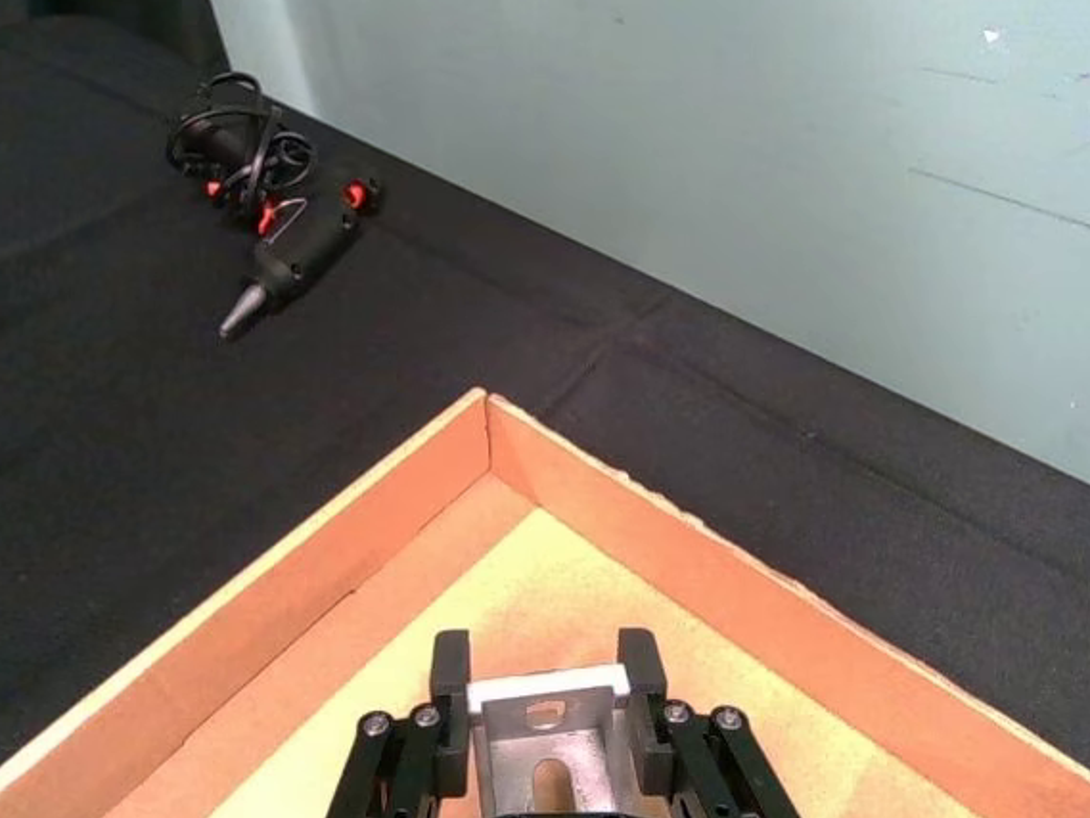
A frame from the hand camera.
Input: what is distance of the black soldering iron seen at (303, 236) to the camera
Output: 34.6cm
